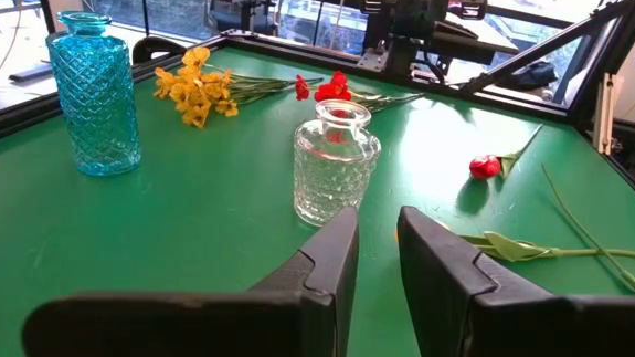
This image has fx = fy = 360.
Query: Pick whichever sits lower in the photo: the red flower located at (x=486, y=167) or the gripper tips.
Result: The gripper tips.
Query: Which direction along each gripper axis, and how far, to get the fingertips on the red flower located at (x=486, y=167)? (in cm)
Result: right: 16.1, then down: 9.9, then forward: 31.3
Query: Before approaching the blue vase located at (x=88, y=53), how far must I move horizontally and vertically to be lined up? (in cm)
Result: left: 21.3, then up: 4.1
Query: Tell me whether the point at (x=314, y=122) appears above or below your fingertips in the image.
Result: Above.
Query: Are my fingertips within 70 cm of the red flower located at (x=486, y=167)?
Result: Yep.
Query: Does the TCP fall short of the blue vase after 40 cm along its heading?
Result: Nope.
